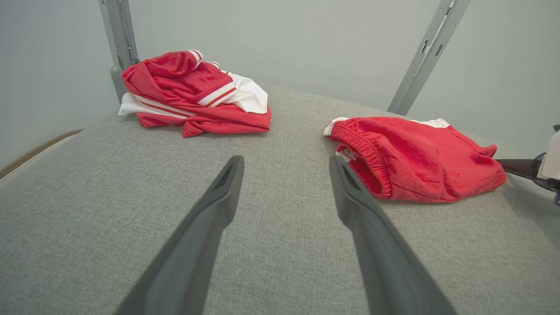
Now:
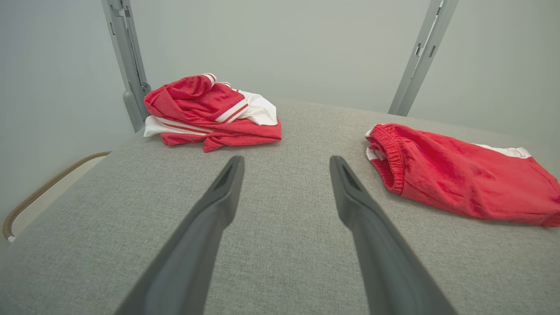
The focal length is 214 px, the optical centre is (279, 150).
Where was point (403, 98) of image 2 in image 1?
[404, 97]
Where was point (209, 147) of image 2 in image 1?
[188, 132]
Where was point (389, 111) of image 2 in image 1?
[388, 109]
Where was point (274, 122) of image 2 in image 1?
[264, 110]
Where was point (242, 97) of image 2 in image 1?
[230, 79]
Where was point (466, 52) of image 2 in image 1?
[473, 54]
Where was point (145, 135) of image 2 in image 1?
[120, 114]
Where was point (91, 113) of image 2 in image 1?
[73, 86]
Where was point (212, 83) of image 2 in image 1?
[198, 61]
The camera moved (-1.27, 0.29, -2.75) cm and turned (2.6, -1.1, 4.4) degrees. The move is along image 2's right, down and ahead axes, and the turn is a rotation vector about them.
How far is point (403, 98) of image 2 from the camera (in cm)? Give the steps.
Match in image 1: (404, 97)
Lens distortion: small
With the camera's turn undone = (404, 97) rotated by (-2.6, 1.1, -4.4) degrees = (404, 97)
Parallax in x = 404 − 403 = 1 px, too small to triangulate
Estimated depth ≈ 77.2 cm
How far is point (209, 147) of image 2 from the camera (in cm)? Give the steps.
Match in image 1: (188, 132)
Lens distortion: small
With the camera's turn undone = (188, 132) rotated by (-2.6, 1.1, -4.4) degrees = (192, 149)
Parallax in x = 192 − 209 = -17 px
Pixels from centre = 192 − 279 = -87 px
Depth = (focal length × move right − pixels from centre × move ahead) / parallax = (214 × (-1.27) − (-87) × (-2.75)) / (-17) = (-271.78 − 239.25) / (-17) = -511.03 / (-17) = 30.1 cm
